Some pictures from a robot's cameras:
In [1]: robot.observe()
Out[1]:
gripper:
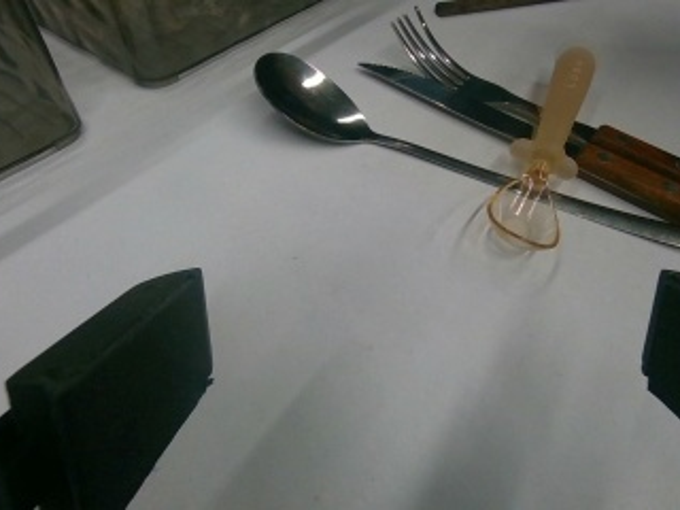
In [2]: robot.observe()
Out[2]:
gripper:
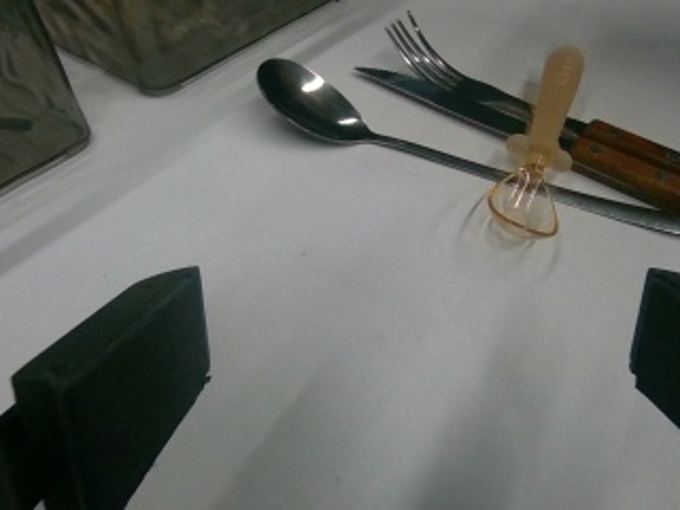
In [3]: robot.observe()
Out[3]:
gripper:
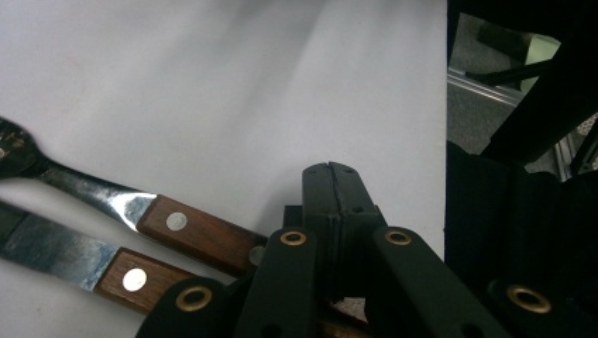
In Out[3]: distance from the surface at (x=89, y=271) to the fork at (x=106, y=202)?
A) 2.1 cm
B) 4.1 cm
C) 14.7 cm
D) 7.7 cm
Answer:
A) 2.1 cm
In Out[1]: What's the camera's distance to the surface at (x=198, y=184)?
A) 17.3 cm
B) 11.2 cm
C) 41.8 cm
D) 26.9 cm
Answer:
A) 17.3 cm
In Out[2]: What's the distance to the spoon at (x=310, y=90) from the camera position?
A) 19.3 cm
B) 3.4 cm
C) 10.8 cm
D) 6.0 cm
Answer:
A) 19.3 cm
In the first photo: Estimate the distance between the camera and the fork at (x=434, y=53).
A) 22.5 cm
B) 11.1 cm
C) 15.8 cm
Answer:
A) 22.5 cm
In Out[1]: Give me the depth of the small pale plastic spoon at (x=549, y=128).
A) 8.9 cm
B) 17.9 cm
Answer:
B) 17.9 cm
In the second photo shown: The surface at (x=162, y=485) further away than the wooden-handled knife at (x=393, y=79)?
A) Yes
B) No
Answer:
B) No
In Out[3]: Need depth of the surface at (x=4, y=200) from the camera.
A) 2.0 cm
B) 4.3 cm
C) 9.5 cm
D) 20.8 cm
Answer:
C) 9.5 cm
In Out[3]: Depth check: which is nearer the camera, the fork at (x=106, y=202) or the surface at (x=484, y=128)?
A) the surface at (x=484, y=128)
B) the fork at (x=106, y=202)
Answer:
B) the fork at (x=106, y=202)
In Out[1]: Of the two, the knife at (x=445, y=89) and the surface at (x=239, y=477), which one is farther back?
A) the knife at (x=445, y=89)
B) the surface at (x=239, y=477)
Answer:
A) the knife at (x=445, y=89)
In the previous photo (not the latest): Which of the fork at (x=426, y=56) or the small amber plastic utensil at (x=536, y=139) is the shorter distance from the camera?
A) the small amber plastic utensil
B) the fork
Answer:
A) the small amber plastic utensil
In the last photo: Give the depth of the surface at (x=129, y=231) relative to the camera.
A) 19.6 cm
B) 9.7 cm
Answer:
B) 9.7 cm
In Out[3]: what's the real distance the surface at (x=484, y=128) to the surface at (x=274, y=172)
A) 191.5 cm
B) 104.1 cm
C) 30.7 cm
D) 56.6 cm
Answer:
B) 104.1 cm
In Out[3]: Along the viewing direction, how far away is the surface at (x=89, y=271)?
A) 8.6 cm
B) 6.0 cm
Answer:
A) 8.6 cm
